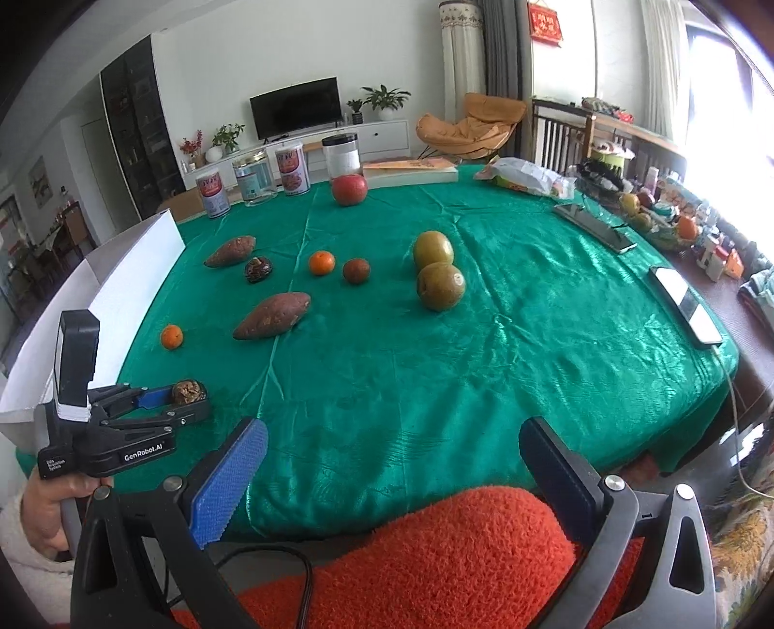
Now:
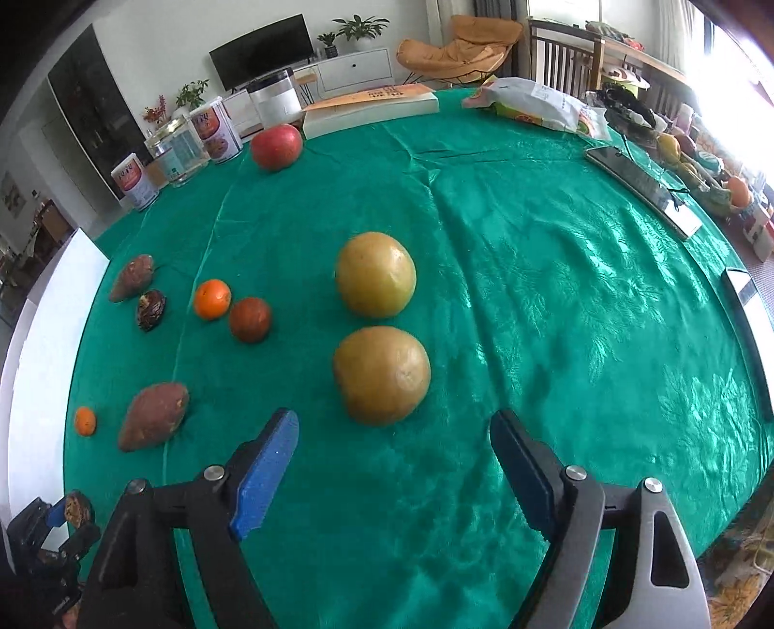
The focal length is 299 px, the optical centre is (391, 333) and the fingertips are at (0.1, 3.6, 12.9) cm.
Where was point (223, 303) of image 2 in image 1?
[332, 264]
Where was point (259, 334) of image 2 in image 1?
[364, 277]
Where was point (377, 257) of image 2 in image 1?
[438, 239]
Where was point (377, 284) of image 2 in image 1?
[438, 250]
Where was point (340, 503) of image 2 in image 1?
[417, 350]
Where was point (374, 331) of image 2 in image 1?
[440, 263]
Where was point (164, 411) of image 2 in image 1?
[293, 306]
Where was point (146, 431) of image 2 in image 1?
[275, 318]
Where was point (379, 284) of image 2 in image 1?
[439, 250]
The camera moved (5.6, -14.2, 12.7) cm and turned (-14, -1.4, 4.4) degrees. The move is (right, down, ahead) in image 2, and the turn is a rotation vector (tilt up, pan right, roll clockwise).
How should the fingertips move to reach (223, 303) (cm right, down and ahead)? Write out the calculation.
Match in image 1: (332, 264)
Lens distortion: significant, but it mostly cancels in the depth
Corrected for the turn = (332, 264) rotated by (14, 1.4, -4.4) degrees = (326, 186)
Shift in y = 186 - 303 = -117 px
Pixels from centre = 186 - 333 = -147 px
Depth = (focal length × move down - pixels from centre × move ahead) / shift = (299 × (-14.2) - (-147) × 12.7) / (-117) = (-4245.8 - (-1866.9)) / (-117) = -2378.9 / (-117) = 20.3 cm
Right of the camera ≈ -12.9 cm
Down from the camera ≈ -2.3 cm
Offset = (right, down, depth) - fingertips = (-12.9, -2.3, 20.3) - (0.1, 3.6, 12.9) = (-13.0, -5.9, 7.4) cm
Between the fingers? no
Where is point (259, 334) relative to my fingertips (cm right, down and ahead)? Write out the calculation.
Match in image 1: (364, 277)
Lens distortion: small
Corrected for the turn = (364, 277) rotated by (14, 1.4, -4.4) degrees = (362, 199)
Shift in y = 199 - 334 = -135 px
Pixels from centre = 199 - 333 = -134 px
Depth = (focal length × move down - pixels from centre × move ahead) / shift = (299 × (-14.2) - (-134) × 12.7) / (-135) = (-4245.8 - (-1701.8)) / (-135) = -2544 / (-135) = 18.8 cm
Right of the camera ≈ -9.0 cm
Down from the camera ≈ 0.1 cm
Offset = (right, down, depth) - fingertips = (-9.0, 0.1, 18.8) - (0.1, 3.6, 12.9) = (-9.1, -3.5, 5.9) cm
Between the fingers? no
